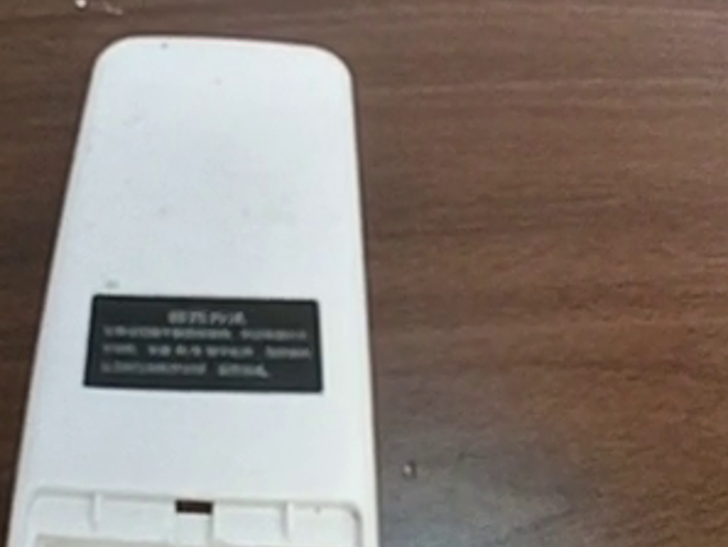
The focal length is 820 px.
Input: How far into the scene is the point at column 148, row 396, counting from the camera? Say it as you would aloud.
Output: Twelve centimetres.
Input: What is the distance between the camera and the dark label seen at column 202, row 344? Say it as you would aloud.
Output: Twelve centimetres.
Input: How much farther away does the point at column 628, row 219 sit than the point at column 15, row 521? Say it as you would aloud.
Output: Seven centimetres.
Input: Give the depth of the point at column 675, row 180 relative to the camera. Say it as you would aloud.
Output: Nineteen centimetres.
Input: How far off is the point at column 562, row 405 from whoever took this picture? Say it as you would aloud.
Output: Fifteen centimetres.
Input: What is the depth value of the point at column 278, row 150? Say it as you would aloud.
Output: Fifteen centimetres.
